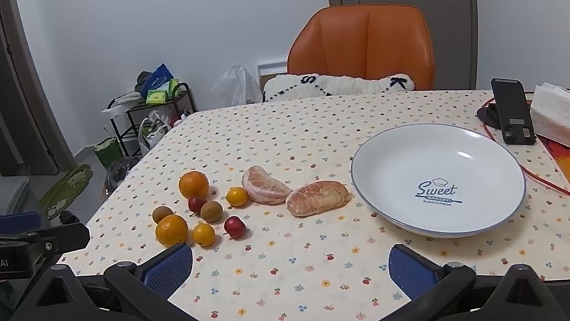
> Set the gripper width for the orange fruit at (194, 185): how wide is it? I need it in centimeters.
4.0 centimeters.
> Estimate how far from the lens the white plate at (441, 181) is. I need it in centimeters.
34.1 centimeters.
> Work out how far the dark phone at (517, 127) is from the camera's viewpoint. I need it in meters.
0.382 meters.
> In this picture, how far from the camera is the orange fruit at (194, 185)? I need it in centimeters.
38.8 centimeters.
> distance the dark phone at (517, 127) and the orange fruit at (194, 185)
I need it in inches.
19.2 inches.
